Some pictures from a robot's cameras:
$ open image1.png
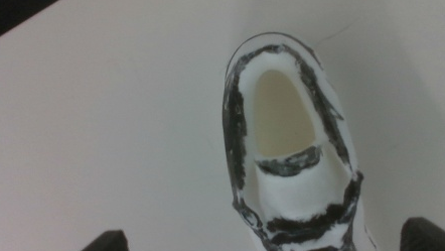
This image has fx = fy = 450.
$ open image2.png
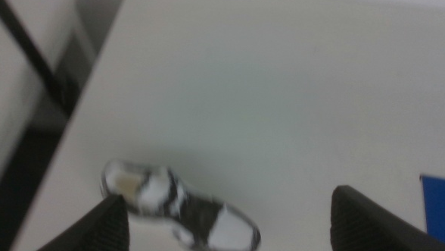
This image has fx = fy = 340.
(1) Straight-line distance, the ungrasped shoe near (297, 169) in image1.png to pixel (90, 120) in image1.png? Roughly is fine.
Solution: 12 centimetres
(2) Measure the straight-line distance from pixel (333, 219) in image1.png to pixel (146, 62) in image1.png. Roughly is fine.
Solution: 12 centimetres
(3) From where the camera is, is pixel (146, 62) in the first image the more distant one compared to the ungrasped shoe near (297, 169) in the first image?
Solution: yes
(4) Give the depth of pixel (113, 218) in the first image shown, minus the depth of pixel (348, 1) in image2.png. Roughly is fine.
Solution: -28 centimetres
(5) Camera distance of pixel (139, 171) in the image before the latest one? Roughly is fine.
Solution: 22 centimetres
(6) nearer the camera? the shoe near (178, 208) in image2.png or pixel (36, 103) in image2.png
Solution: the shoe near (178, 208) in image2.png
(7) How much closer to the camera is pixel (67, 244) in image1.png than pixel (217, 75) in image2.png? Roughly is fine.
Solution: 20 centimetres
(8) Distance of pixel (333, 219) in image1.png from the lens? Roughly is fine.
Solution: 15 centimetres
